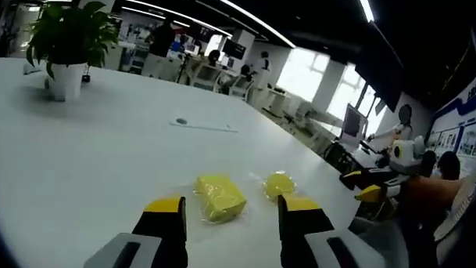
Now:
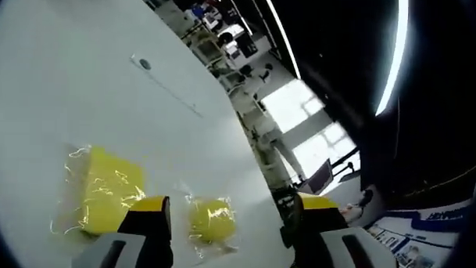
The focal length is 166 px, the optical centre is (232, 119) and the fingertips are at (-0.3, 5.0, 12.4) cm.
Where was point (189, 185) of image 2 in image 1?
[255, 173]
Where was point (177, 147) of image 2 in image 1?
[235, 157]
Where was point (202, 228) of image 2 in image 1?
[274, 193]
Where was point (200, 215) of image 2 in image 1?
[269, 189]
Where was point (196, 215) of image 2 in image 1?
[267, 190]
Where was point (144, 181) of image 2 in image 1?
[230, 178]
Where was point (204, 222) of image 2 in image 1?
[274, 192]
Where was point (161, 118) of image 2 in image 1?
[215, 147]
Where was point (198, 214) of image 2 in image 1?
[268, 188]
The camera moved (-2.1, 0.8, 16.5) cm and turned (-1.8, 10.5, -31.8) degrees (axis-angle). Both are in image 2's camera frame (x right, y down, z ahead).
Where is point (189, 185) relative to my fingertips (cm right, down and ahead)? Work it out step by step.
In image 1: (255, 173)
Lens distortion: too large to triangulate
Estimated depth ~ 29.0 cm
Right of the camera ~ -8.2 cm
Down from the camera ~ 12.4 cm
From the fingertips = (right, down, depth) - fingertips = (-8.2, 12.4, 29.0) - (-0.3, 5.0, 12.4) = (-7.9, 7.4, 16.6) cm
Would the fingertips close on that exact spot? no
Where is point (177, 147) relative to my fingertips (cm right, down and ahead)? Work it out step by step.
In image 1: (235, 157)
Lens distortion: small
Without the rotation = (235, 157) rotated by (1.8, -10.5, 31.8) degrees = (186, 140)
Parallax in x = 186 - 177 = 9 px, too small to triangulate
Estimated depth ~ 32.7 cm
Right of the camera ~ -11.6 cm
Down from the camera ~ 5.8 cm
From the fingertips = (right, down, depth) - fingertips = (-11.6, 5.8, 32.7) - (-0.3, 5.0, 12.4) = (-11.3, 0.8, 20.3) cm
Would the fingertips close on that exact spot? no
